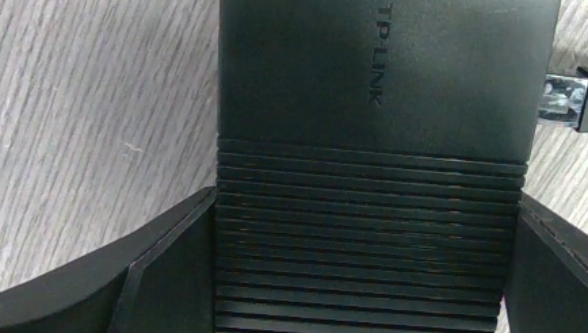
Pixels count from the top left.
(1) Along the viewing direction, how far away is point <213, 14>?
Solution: around 5.5 inches
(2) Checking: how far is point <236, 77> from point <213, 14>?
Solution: around 1.2 inches
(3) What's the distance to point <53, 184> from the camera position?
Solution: around 6.3 inches
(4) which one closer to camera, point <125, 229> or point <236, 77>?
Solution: point <236, 77>
